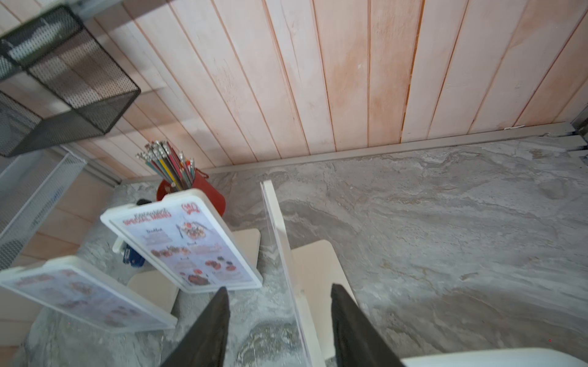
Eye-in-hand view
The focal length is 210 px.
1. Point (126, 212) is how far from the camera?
About 27.1 cm from the camera.
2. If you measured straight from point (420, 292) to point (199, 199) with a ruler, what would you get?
approx 33.0 cm
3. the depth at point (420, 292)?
Depth: 29.6 cm.
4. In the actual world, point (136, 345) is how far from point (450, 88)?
Roughly 72.2 cm.
